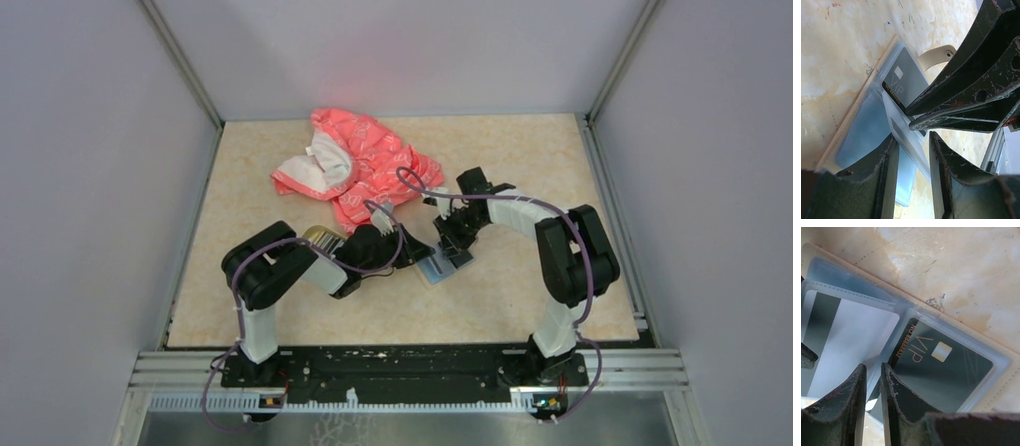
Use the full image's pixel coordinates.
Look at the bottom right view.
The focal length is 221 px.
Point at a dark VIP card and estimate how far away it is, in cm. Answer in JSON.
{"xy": [943, 361], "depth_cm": 13.2}
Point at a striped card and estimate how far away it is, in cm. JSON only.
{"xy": [831, 336], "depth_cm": 12.9}
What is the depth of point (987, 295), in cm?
12.3
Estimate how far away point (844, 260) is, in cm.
14.6
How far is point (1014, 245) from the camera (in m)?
0.110
